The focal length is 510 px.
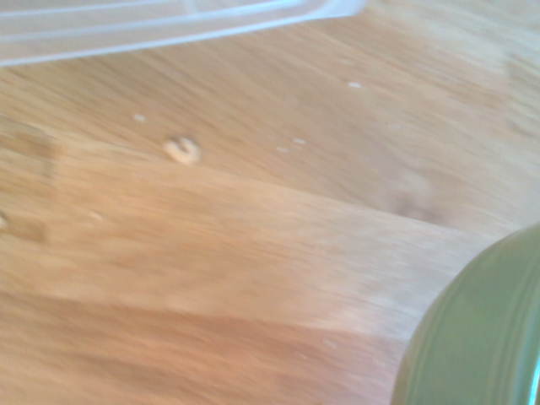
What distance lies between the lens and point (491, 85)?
0.241 meters

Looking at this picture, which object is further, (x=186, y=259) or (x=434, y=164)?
(x=434, y=164)

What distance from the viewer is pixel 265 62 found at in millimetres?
188

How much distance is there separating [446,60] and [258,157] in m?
0.107

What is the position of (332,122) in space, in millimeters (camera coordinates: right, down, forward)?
(24, -29, 199)

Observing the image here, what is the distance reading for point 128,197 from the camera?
6.32 inches

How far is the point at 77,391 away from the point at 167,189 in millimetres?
65

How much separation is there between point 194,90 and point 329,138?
55mm

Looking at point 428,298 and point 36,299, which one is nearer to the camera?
point 36,299

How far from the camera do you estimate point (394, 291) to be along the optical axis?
0.659ft

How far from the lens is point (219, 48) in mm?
181

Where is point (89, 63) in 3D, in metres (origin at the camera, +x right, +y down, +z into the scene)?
(-0.057, -0.042, 0.160)

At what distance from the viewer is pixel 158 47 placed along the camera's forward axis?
0.560ft

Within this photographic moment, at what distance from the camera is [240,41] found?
18.5cm

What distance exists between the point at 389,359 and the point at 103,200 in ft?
0.395

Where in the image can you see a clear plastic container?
(168, 21)

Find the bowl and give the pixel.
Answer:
(481, 337)

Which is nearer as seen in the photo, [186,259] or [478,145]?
[186,259]

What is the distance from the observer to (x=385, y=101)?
0.695 ft
